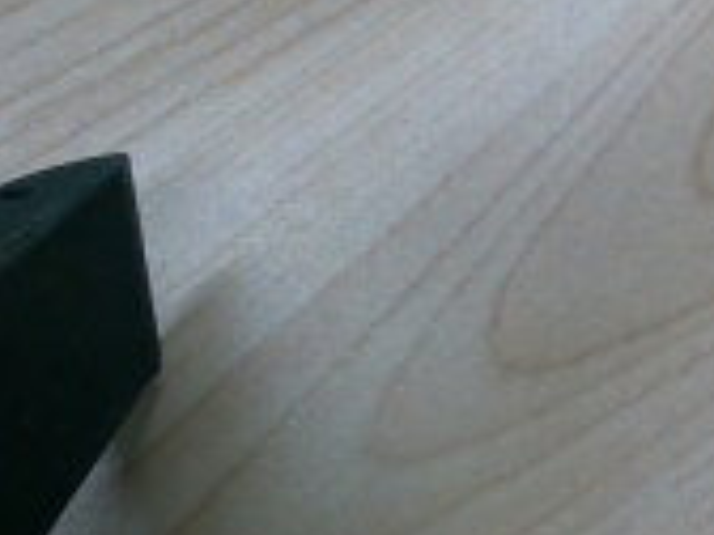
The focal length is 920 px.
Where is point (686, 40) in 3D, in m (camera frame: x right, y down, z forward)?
(0.047, -0.032, 0.124)

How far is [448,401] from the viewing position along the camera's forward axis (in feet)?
0.370

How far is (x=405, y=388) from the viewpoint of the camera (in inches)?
4.49

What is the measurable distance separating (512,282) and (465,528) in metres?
0.030

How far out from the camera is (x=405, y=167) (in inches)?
4.85

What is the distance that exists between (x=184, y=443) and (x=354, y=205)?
0.116ft

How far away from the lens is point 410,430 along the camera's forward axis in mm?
112

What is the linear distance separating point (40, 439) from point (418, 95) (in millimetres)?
67

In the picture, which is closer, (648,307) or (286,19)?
(648,307)

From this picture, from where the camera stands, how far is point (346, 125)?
0.414 feet

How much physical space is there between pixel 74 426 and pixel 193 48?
64 mm

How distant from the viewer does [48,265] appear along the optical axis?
0.082 metres

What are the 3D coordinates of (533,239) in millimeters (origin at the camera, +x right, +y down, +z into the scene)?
(23, -4, 117)

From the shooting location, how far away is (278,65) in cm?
13.1

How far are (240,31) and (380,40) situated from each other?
0.020 meters

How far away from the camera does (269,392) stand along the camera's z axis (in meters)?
0.116

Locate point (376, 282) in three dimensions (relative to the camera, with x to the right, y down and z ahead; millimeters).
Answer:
(3, 2, 119)

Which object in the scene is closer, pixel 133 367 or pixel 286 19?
pixel 133 367

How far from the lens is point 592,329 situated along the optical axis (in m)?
0.113

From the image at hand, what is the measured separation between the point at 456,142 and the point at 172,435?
0.167ft

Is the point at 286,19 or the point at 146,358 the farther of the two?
the point at 286,19
